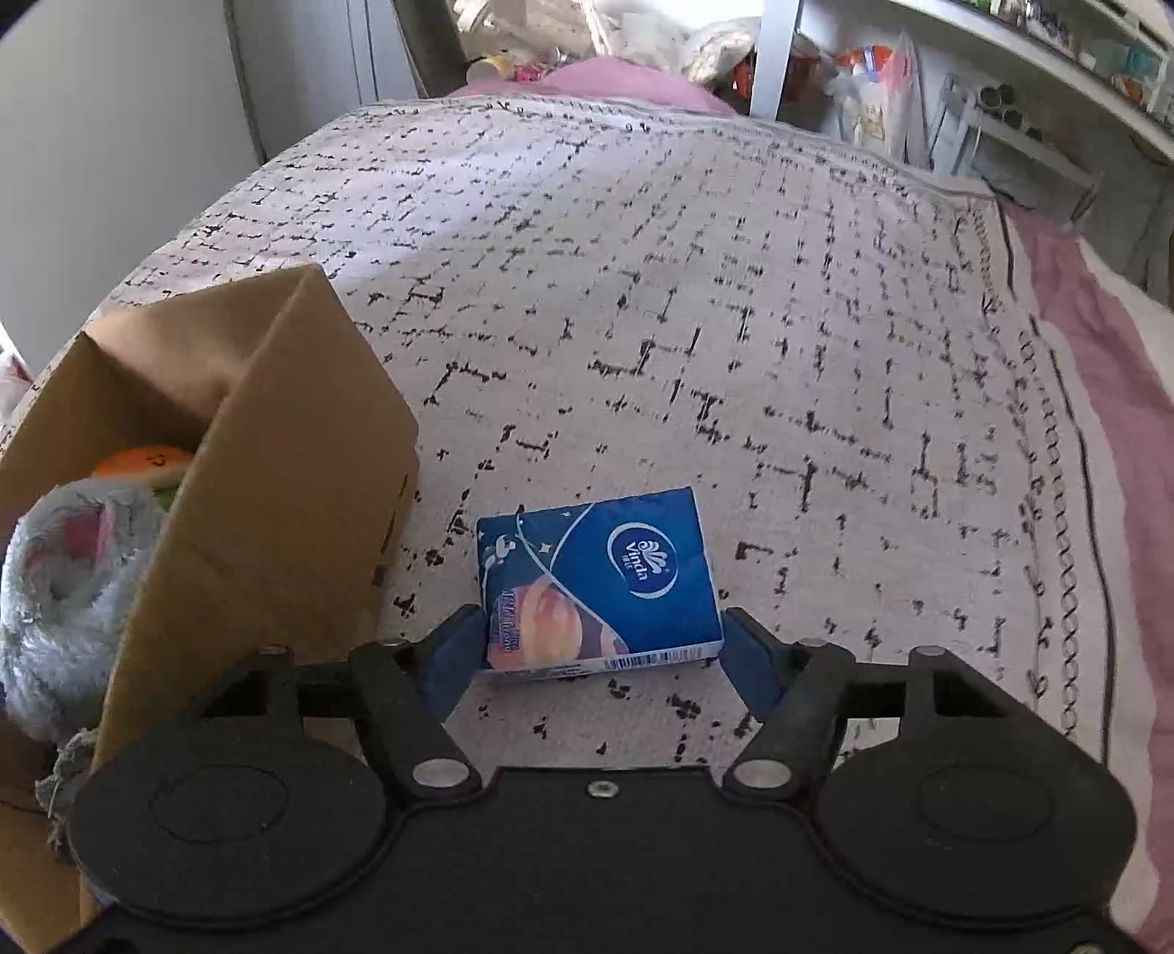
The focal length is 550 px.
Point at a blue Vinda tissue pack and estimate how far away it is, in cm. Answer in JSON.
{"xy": [585, 588], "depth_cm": 13.4}
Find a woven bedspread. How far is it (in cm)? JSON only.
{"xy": [601, 299], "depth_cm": 26.4}
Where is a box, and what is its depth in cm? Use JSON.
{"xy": [258, 372], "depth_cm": 10.4}
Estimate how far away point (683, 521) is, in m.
0.14
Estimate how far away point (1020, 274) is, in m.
0.35
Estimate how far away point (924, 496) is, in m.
0.21
